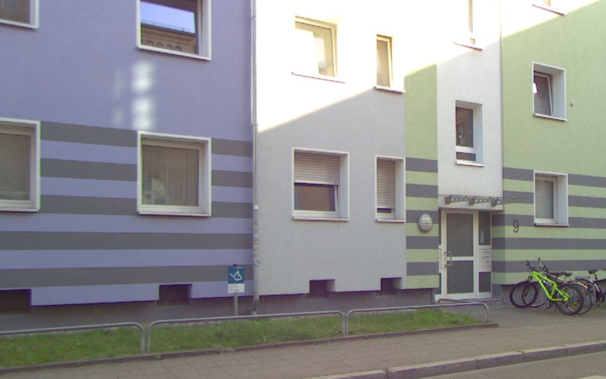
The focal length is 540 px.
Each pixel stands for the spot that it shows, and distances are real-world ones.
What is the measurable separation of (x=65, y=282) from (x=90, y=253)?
0.58m

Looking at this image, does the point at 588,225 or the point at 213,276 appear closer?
the point at 213,276

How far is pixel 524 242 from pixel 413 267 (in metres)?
3.60

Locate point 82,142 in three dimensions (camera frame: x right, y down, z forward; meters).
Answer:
(-3.57, -0.71, 9.20)

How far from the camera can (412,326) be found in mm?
9163

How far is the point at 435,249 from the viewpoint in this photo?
12.4m

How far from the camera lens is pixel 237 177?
10304mm

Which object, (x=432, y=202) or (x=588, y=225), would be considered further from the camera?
(x=588, y=225)

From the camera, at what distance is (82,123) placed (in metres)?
9.24

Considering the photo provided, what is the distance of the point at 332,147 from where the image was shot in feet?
37.0

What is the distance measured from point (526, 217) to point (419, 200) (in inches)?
135

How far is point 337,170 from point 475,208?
4134mm

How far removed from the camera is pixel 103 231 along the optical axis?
30.2 ft

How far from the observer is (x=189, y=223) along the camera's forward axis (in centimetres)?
985

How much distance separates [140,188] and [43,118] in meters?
1.87

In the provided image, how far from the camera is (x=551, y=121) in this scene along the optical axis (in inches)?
562

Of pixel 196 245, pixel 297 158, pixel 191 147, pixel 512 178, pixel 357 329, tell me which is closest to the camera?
pixel 357 329

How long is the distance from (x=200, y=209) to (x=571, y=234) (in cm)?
1007

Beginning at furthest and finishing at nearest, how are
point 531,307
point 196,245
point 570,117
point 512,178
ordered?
point 570,117
point 512,178
point 531,307
point 196,245

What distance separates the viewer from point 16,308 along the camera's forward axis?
8830 mm

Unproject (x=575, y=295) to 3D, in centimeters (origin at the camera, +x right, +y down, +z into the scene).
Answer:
(621, 230, 1191)

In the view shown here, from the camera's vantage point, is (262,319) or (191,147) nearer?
(262,319)

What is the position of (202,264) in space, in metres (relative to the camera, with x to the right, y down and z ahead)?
(-1.80, 1.29, 9.88)
